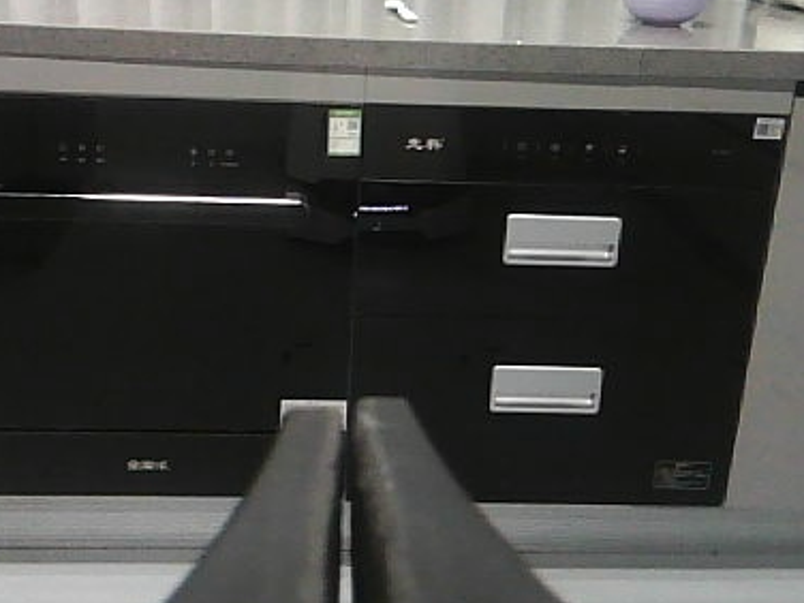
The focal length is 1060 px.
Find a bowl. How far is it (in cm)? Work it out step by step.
Location: (670, 1)
Opposite edges: (625, 4), (706, 4)
Apparent span = 706 − 625 = 81 px
Physical span ≈ 11.7 cm
Depth = focal length × physical span / apparent span = 1060 × 11.7 / 81 = 153.1 cm
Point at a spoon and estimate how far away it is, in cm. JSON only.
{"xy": [403, 9], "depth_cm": 163.6}
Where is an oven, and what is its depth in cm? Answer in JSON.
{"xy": [140, 298], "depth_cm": 150.5}
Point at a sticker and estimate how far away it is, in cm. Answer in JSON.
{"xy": [345, 133], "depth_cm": 144.7}
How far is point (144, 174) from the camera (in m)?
1.451
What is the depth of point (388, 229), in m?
1.494
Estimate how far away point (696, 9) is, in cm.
160.4
